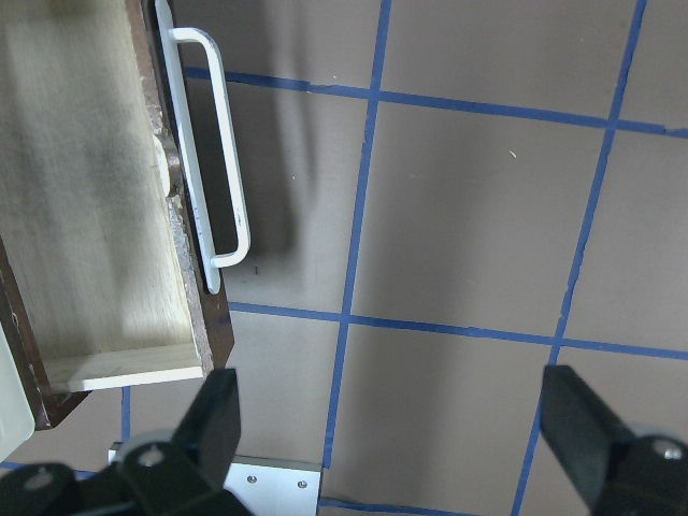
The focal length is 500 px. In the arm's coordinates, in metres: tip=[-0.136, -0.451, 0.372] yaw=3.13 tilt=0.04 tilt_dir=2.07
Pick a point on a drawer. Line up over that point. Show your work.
Drawer: pixel (109, 305)
Spot straight below the gripper: (365, 209)
Offset right in the picture ≈ -0.215 m
Offset up in the picture ≈ -0.059 m
Picture right, in the arm's axes = (cos(yaw), sin(yaw)) = (cos(3.13), sin(3.13)) = (-1.000, 0.012)
Picture up, in the arm's axes = (-sin(yaw), cos(yaw)) = (-0.012, -1.000)
Move = offset right * picture right + offset up * picture up = -0.215 * (-1.000, 0.012) + (-0.059) * (-0.012, -1.000) = (0.216, 0.056) m
Goal = tip + move = (-0.136, -0.451) + (0.216, 0.056) = (0.080, -0.395) m
Distance to move = sqrt(0.216^2 + 0.056^2) = 0.223 m
Already lined up (within 0.02 m)? 0.223 >= 0.02, so no
